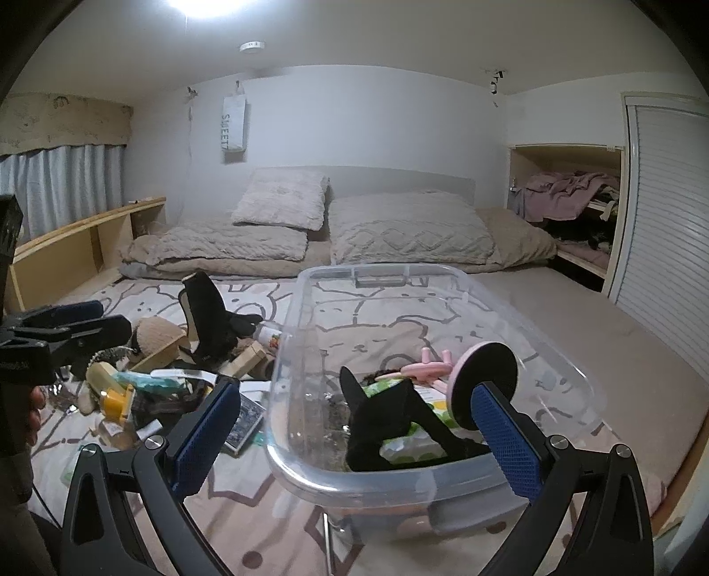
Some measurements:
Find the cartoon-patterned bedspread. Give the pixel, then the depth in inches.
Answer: (275, 523), 9.0 inches
